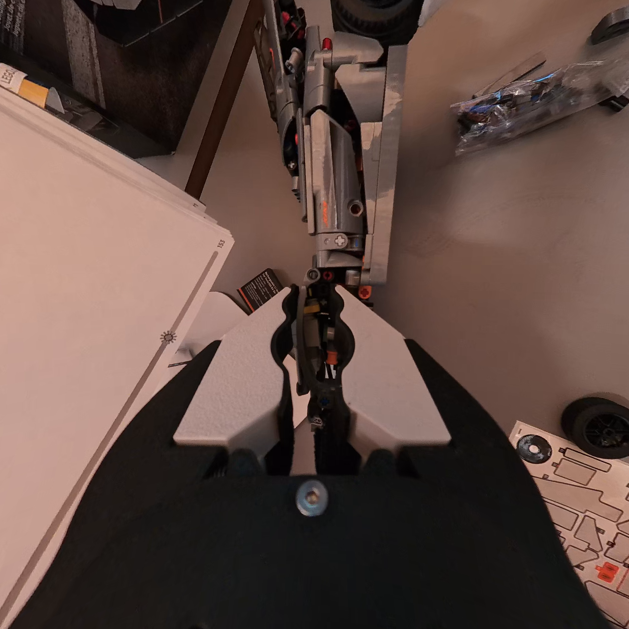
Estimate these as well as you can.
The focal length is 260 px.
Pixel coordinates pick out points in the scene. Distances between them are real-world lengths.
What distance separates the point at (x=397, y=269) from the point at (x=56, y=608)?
The distance is about 23.9 centimetres.
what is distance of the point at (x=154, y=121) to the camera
Close to 24.5 centimetres.
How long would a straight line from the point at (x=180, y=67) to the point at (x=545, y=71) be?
Roughly 29.9 centimetres in a straight line.
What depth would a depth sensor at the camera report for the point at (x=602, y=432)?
Roughly 19.5 centimetres from the viewpoint.
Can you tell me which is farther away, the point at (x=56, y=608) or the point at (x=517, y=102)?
The point at (x=517, y=102) is deeper.
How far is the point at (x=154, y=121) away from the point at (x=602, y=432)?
~45.1 centimetres
